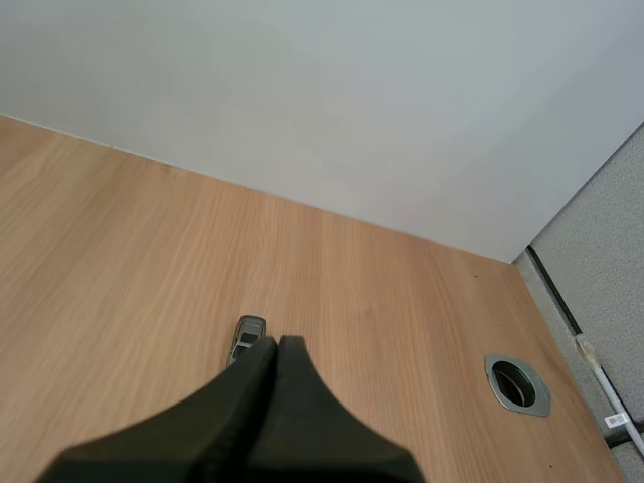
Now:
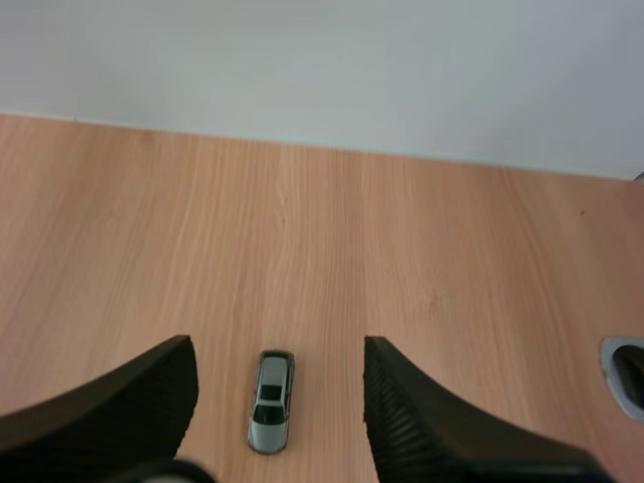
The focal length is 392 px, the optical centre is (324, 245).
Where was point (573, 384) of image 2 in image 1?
[465, 380]
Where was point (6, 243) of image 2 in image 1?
[45, 213]
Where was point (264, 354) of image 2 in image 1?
[244, 316]
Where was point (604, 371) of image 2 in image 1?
[487, 374]
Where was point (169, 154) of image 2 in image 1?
[181, 183]
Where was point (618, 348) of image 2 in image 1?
[496, 362]
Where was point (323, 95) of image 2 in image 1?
[304, 161]
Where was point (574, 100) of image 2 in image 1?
[466, 194]
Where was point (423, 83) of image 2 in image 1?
[372, 164]
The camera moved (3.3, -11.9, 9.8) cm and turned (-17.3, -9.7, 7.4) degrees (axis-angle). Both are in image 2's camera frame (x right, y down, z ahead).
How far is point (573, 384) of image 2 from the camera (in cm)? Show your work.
Match in image 1: (465, 380)
Lens distortion: small
Without the rotation = (465, 380) rotated by (17.3, 9.7, -7.4) degrees = (546, 238)
Disparity in y = 238 - 384 = -146 px
Pixels from centre = 238 - 245 = -7 px
Depth = (focal length · move down - pixels from centre · move ahead) / disparity = (392 · (-11.9) - (-7) · 9.8) / (-146) = (-4664.8 - (-68.6)) / (-146) = -4596.2 / (-146) = 31.5 cm
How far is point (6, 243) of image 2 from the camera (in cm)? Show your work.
Match in image 1: (45, 213)
Lens distortion: small
Without the rotation = (45, 213) rotated by (17.3, 9.7, -7.4) degrees = (114, 129)
Disparity in y = 129 - 243 = -114 px
Pixels from centre = 129 - 245 = -116 px
Depth = (focal length · move down - pixels from centre · move ahead) / disparity = (392 · (-11.9) - (-116) · 9.8) / (-114) = (-4664.8 - (-1136.8)) / (-114) = -3528 / (-114) = 30.9 cm
